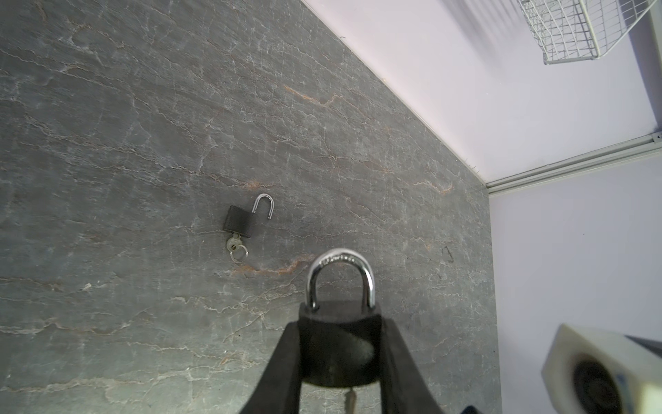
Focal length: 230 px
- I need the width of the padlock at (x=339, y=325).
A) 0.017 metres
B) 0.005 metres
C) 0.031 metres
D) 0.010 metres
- C
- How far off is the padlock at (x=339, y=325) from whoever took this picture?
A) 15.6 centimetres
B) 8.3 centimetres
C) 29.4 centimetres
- B
